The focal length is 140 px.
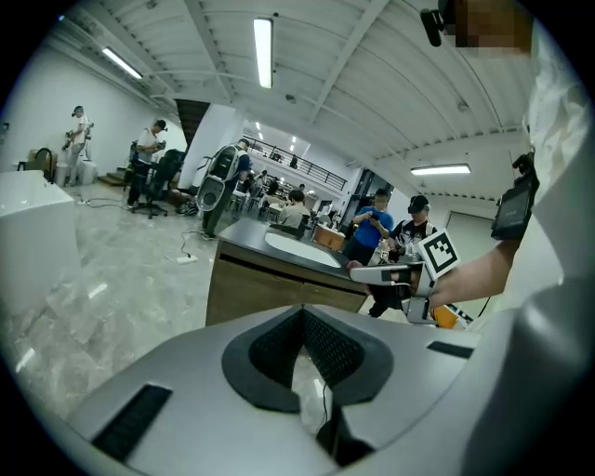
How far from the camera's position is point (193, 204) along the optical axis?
101.33 inches

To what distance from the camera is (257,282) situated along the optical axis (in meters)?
0.562

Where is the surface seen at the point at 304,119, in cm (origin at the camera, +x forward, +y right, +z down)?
(261.6, 9.9, -260.2)

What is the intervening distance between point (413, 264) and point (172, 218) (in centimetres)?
310.8

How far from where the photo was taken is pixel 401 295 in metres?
0.210

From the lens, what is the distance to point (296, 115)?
8.366ft

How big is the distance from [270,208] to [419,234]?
2609mm

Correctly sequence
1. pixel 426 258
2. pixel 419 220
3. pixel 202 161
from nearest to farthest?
pixel 426 258, pixel 419 220, pixel 202 161

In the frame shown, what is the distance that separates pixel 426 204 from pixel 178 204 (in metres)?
4.181

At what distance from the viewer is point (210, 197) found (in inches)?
68.86

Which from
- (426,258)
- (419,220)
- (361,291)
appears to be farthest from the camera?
(419,220)

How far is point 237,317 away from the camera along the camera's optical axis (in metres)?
0.598

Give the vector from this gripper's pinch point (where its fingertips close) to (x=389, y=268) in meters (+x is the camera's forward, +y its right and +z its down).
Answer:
(0.095, 0.138, 0.000)

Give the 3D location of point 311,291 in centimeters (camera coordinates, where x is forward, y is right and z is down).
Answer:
(62.6, 5.5, 26.0)

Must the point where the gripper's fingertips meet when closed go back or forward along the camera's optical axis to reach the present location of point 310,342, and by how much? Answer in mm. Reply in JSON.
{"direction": "back", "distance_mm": 21}

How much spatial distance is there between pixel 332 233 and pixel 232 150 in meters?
2.498

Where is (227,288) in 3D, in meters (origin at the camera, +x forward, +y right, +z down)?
(0.547, -0.314, 0.229)

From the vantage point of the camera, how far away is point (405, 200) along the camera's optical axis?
12.426 ft

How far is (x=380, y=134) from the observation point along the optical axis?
7.003 ft

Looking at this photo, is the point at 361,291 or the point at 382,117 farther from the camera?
the point at 382,117

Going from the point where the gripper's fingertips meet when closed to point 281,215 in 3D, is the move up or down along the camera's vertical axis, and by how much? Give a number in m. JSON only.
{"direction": "up", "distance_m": 0.339}

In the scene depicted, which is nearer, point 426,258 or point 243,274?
point 426,258

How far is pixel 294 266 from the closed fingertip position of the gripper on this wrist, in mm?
468

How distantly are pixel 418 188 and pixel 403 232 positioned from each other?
3187mm

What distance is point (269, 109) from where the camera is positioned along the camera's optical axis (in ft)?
8.161

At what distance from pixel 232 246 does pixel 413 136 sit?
3.089 metres

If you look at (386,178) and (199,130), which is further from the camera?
(386,178)
